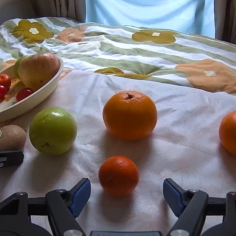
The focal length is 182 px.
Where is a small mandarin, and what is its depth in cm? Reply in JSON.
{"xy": [118, 175], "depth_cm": 14.8}
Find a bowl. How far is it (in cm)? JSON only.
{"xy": [21, 108], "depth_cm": 22.9}
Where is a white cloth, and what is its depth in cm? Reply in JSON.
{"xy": [184, 159], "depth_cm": 18.6}
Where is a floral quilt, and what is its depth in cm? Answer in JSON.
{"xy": [147, 50], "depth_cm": 80.5}
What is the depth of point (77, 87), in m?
0.29
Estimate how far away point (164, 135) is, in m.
0.21
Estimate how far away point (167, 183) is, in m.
0.12
